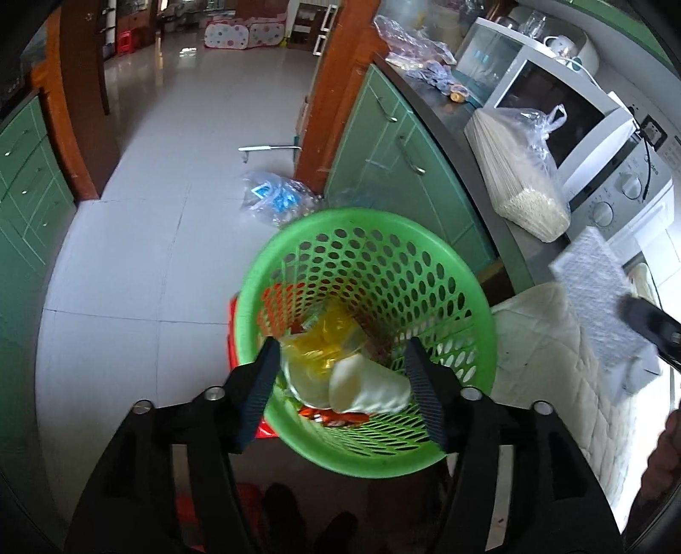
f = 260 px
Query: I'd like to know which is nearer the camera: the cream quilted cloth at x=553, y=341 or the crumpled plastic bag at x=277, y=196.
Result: It's the cream quilted cloth.
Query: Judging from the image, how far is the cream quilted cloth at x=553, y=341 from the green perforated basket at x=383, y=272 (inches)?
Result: Looks like 9 inches.
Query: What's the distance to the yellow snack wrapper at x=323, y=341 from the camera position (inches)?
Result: Estimated at 13 inches.
